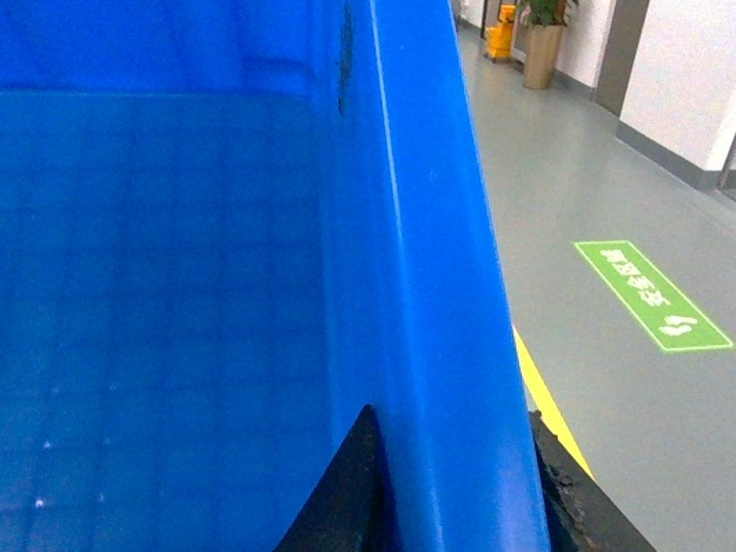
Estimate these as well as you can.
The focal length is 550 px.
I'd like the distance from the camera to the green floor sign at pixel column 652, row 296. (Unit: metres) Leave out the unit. 1.802
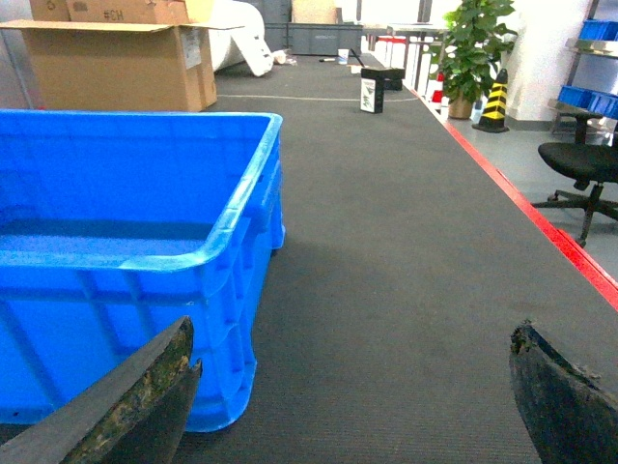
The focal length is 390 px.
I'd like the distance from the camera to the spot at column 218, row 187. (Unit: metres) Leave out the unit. 0.531
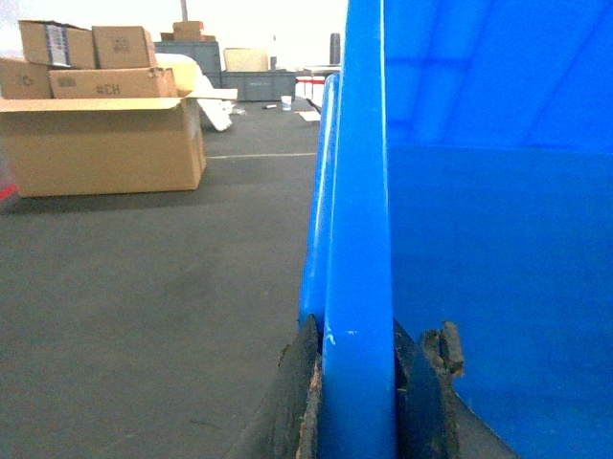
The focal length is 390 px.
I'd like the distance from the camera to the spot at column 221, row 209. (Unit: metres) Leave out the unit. 0.987
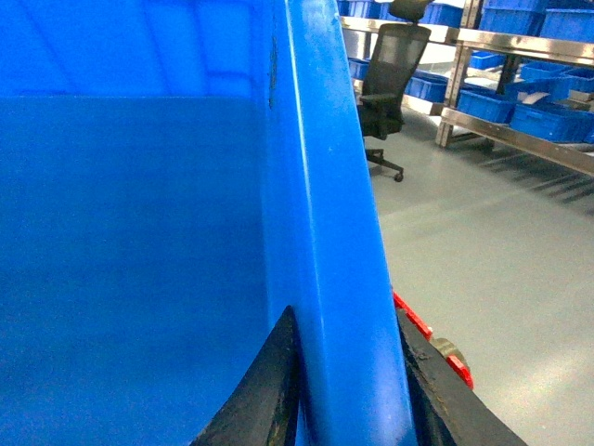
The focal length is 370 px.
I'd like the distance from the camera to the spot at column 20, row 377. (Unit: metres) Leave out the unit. 0.199
